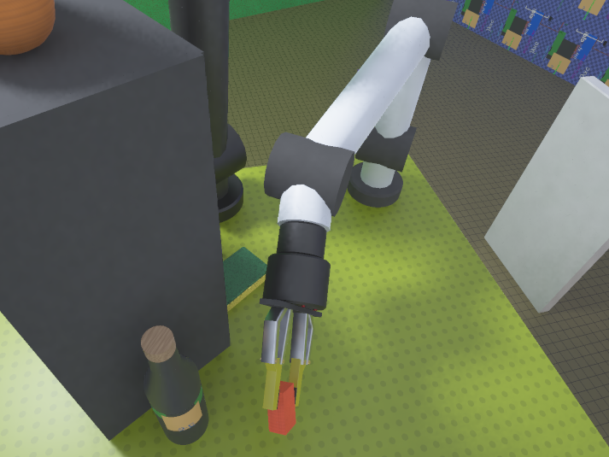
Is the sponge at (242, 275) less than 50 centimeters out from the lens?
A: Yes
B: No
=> B
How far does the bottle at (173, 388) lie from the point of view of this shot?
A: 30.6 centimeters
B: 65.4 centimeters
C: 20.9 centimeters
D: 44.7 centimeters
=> D
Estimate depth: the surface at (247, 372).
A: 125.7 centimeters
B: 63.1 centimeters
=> B
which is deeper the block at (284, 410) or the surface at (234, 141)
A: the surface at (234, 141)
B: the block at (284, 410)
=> A
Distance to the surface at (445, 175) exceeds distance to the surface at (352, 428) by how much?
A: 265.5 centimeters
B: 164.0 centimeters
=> B
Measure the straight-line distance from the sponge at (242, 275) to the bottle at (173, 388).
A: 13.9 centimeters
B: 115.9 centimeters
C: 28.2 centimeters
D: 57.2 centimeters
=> C
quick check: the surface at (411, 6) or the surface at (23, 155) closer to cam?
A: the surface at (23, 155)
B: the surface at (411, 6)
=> A
